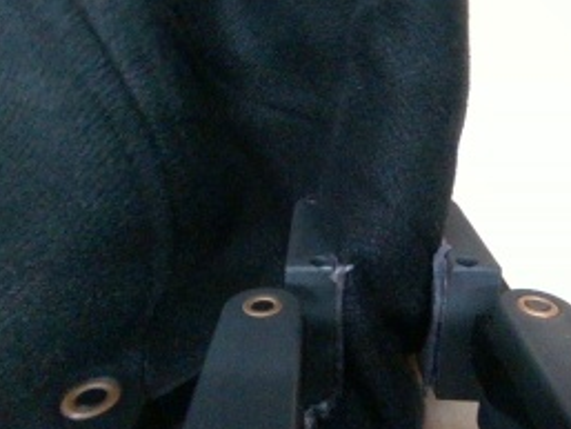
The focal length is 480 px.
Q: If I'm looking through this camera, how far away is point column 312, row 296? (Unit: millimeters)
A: Around 81mm.
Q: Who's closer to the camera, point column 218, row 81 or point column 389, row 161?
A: Point column 389, row 161.
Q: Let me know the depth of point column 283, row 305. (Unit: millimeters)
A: Around 75mm.
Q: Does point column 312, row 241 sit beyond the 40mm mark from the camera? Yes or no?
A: Yes.
